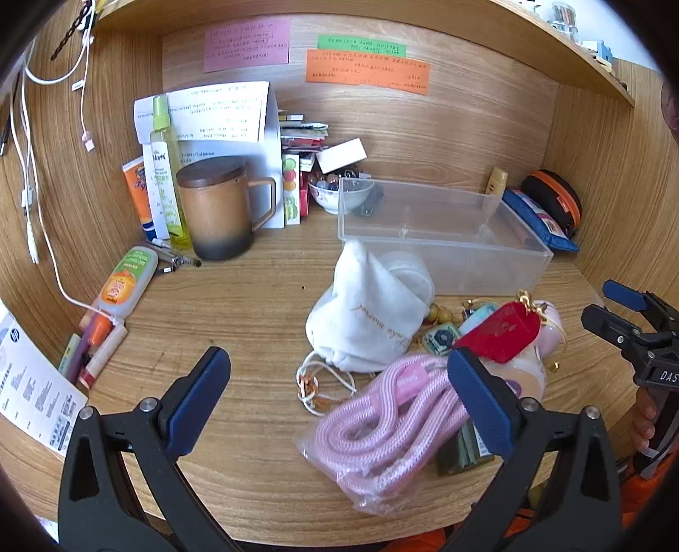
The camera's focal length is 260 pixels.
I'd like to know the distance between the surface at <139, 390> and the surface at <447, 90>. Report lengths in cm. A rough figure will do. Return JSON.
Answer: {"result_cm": 60}
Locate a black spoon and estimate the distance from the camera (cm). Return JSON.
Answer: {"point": null, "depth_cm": null}
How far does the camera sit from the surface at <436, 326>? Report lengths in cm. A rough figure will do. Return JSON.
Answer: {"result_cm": 24}
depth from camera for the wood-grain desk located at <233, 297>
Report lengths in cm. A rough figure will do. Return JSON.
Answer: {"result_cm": 27}
